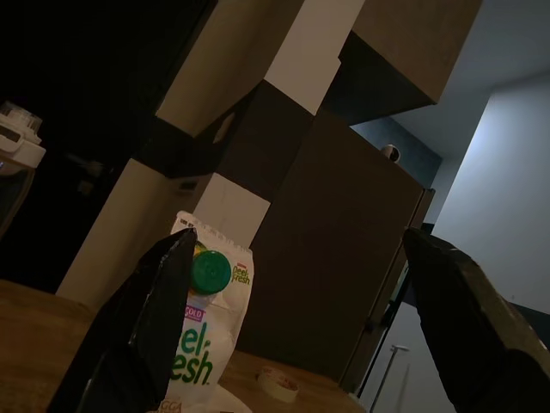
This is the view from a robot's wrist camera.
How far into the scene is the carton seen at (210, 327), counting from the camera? 0.217m
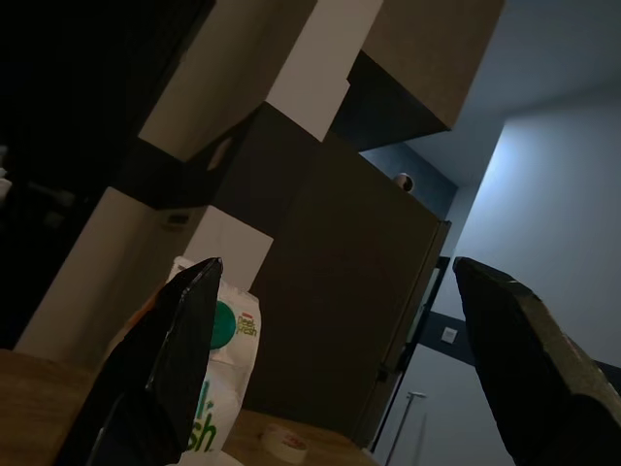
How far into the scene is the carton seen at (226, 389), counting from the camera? 0.222m
